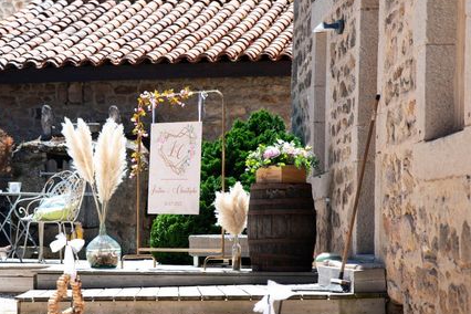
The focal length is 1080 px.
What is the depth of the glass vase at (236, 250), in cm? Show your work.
Opposite edges: (236, 235), (236, 270)
Physical size ~ 28.4 cm
Apparent size = 270 - 235 = 35 px
Distance = focal length * physical size / apparent size = 1080 * 28.4 / 35 = 876.3 cm
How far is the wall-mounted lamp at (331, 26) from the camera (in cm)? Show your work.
Opposite edges: (312, 30), (345, 25)
Physical size ~ 26.3 cm
Apparent size = sqrt((345 - 312)**2 + (30 - 25)**2) = 33 px
Distance = focal length * physical size / apparent size = 1080 * 26.3 / 33 = 860.7 cm
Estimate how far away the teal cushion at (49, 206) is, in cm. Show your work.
Opposite edges: (33, 213), (71, 213)
Physical size ~ 37.6 cm
Apparent size = 71 - 33 = 38 px
Distance = focal length * physical size / apparent size = 1080 * 37.6 / 38 = 1068.6 cm
